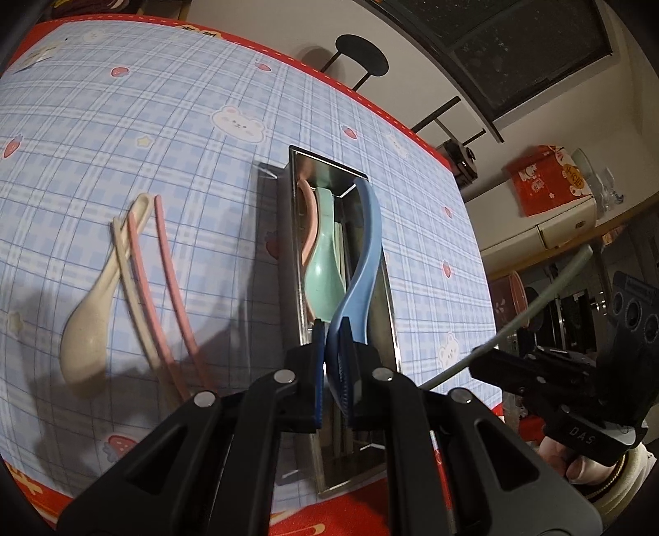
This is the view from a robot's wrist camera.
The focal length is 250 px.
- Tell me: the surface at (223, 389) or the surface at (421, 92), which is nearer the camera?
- the surface at (223, 389)
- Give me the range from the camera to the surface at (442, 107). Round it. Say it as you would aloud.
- one hundred fifteen centimetres
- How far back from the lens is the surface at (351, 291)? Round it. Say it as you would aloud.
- thirteen centimetres
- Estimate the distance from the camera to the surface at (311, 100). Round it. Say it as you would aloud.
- thirty-four centimetres
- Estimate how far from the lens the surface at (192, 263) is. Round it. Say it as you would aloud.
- seventeen centimetres
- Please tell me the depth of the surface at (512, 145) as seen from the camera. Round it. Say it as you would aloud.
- one hundred thirty-three centimetres
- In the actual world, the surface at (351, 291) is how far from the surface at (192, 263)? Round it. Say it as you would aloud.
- twelve centimetres
